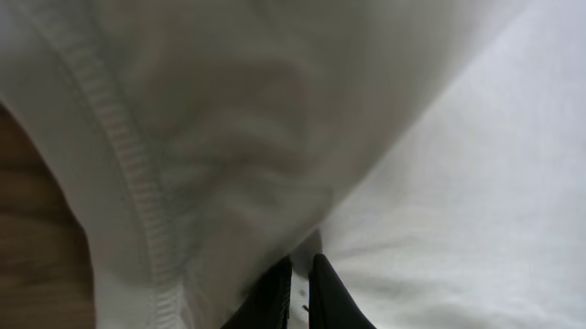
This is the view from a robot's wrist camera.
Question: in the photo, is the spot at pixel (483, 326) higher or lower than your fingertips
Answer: lower

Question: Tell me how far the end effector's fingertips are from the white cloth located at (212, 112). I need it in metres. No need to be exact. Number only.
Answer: 0.05

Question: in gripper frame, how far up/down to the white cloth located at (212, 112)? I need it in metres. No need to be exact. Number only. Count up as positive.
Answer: 0.05

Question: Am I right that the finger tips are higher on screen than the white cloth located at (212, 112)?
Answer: no

